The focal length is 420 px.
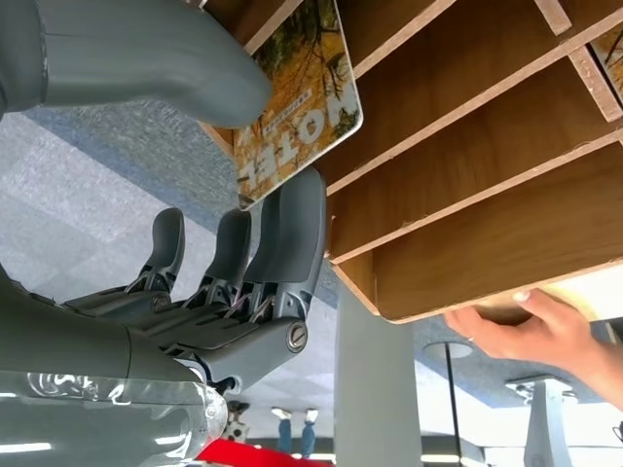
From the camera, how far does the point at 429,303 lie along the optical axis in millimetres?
146

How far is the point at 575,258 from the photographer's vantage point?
12.2 centimetres

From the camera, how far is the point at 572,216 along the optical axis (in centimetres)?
12.9

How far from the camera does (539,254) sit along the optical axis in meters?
0.129

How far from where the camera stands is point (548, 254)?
0.418 ft

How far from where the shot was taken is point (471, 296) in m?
0.137

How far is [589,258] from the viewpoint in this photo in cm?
12.0

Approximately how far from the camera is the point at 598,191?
128 millimetres

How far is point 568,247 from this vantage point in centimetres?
12.5
